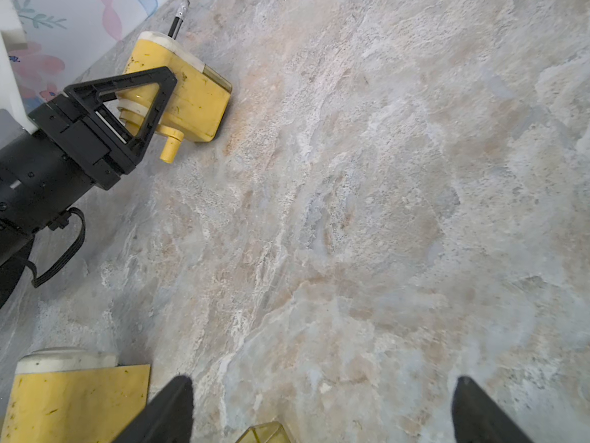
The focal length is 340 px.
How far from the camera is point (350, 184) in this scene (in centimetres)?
25.8

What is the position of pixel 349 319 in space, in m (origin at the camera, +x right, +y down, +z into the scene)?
(0.038, 0.061, 0.232)

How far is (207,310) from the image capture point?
0.30 meters

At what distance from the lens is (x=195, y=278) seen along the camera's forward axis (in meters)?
0.32

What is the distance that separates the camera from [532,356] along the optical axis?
17.4 centimetres

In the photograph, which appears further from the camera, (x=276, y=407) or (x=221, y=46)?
(x=221, y=46)

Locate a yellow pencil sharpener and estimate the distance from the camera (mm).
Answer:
[183,97], 311 mm

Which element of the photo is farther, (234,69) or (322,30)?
(234,69)

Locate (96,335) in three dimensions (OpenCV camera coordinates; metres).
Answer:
(-0.192, 0.103, 0.363)

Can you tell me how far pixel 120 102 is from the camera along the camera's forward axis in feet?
0.97

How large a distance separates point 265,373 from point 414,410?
10.7 cm

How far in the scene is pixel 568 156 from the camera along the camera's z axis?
185mm

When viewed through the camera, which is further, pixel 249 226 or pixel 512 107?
pixel 249 226

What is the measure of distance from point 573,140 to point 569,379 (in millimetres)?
125

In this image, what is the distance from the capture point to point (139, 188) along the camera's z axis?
0.39 metres

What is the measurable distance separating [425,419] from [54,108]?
1.027 ft

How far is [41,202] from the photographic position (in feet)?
0.90

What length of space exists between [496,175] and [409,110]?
0.257 feet
